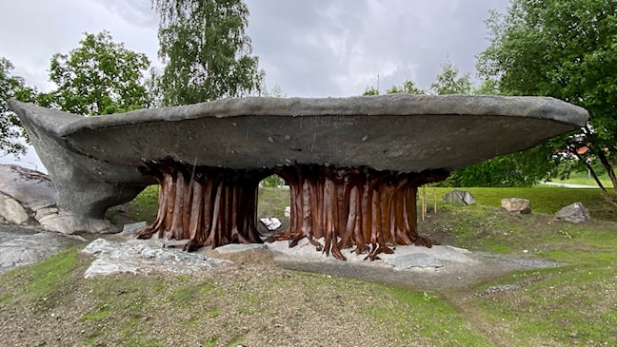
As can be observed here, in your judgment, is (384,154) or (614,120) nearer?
(384,154)

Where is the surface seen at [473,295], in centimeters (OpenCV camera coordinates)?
(194, 143, 484)

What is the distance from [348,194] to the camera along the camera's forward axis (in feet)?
22.6

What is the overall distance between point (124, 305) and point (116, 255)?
1299 mm

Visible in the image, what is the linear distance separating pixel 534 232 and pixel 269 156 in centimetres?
885

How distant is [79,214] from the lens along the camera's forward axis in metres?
10.4

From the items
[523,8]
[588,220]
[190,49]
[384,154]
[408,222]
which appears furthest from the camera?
[190,49]

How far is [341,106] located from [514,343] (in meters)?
2.88

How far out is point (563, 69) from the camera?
12758mm

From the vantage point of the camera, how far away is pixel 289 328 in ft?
10.3

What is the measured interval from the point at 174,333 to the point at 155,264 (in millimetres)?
1534

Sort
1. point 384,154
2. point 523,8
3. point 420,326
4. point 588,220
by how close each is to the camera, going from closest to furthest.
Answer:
point 420,326, point 384,154, point 588,220, point 523,8

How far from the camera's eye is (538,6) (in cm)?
1431

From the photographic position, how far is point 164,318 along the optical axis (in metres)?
3.28

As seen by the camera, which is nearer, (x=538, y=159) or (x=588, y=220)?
(x=588, y=220)

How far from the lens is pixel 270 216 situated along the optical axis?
1495 cm

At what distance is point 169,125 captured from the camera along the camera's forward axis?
5801 millimetres

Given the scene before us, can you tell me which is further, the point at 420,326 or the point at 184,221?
the point at 184,221

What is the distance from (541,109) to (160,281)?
14.4 feet

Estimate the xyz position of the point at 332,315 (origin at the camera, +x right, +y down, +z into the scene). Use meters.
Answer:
(0.20, 1.18, 3.43)

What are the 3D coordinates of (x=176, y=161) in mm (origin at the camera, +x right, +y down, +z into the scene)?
(-2379, -223, 7426)

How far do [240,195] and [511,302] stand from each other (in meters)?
5.49

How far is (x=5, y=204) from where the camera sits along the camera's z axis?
10297 mm
